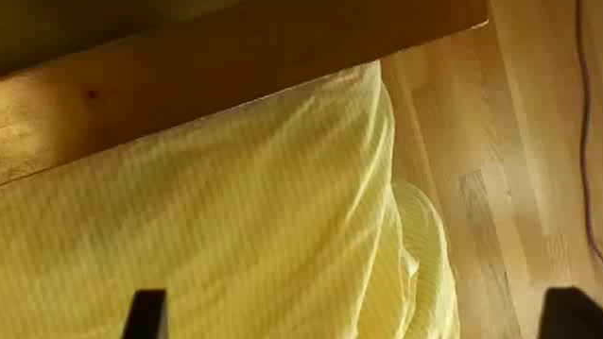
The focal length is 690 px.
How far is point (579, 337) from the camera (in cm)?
14.3
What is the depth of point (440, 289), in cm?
67.8
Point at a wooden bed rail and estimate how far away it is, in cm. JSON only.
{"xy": [44, 117], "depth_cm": 49.9}
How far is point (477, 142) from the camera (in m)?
1.541
